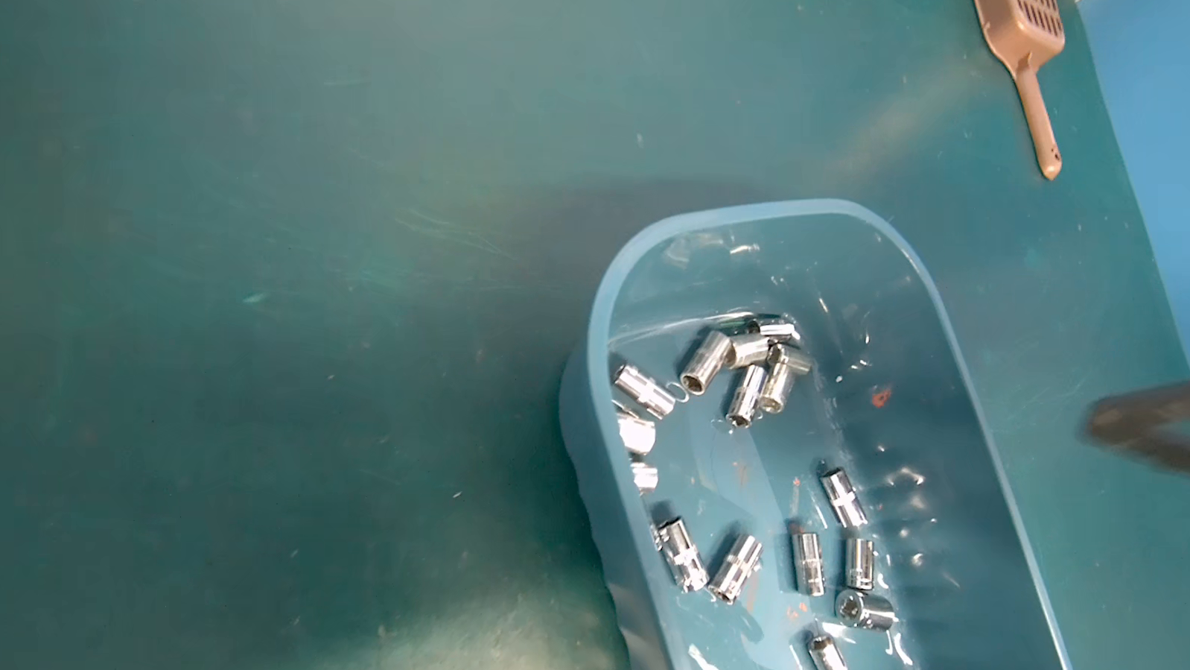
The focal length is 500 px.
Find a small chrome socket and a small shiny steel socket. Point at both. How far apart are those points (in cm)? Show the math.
Small chrome socket: pixel (710, 358), depth ≈ 20.9 cm
Small shiny steel socket: pixel (829, 662), depth ≈ 20.8 cm
Gap across the image ≈ 12.8 cm
Depth gap = 20.9 - 20.8 = 0.1 cm
Distance = √(gap across the image² + depth gap²) = √(12.8² + 0.1²) = 12.8 cm
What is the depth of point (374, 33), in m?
0.18
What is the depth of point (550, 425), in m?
0.18
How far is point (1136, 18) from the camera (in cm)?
52.8
